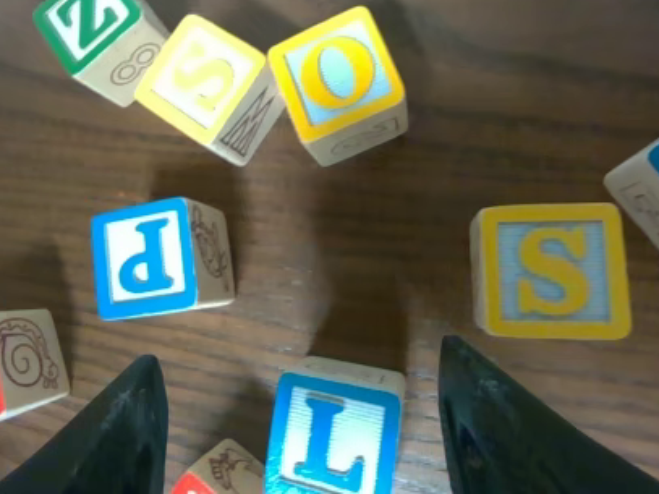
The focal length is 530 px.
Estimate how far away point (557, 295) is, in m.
0.117
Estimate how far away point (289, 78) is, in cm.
14.0
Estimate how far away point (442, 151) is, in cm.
15.7
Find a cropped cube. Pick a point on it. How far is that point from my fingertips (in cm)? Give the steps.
Where the fingertips would meet: pixel (285, 393), depth ≈ 9.5 cm
Cropped cube: pixel (548, 253), depth ≈ 11.9 cm
Forward = object depth − fingertip depth = 11.9 − 9.5 = 2.4 cm
Right of the fingertips ≈ 6.0 cm
Down from the fingertips ≈ -2.3 cm
Total distance = √(forward² + right² + down²) = √(2.4² + 6.0² + (-2.3)²) = 6.9 cm
